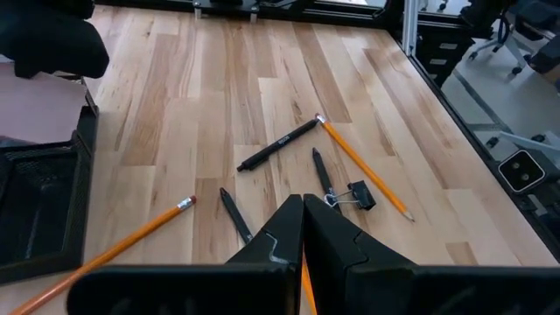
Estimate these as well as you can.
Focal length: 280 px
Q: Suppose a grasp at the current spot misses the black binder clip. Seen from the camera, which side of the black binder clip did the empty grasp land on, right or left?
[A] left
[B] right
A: A
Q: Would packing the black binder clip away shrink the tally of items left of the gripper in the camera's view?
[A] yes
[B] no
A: B
